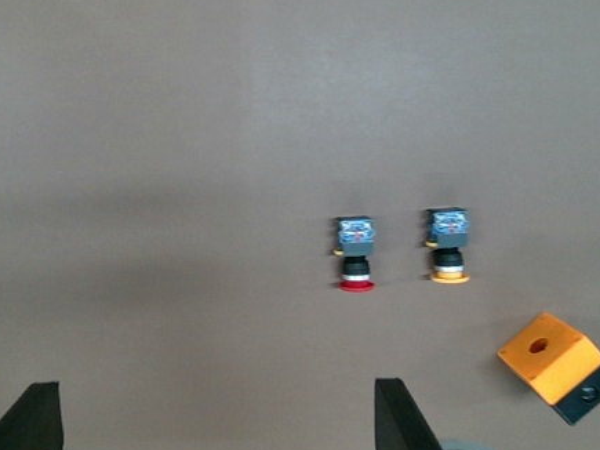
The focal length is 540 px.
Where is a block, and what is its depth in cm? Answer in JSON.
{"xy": [560, 366], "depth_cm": 52.1}
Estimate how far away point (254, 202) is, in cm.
57.4
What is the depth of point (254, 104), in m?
0.561
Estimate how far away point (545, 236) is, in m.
0.581
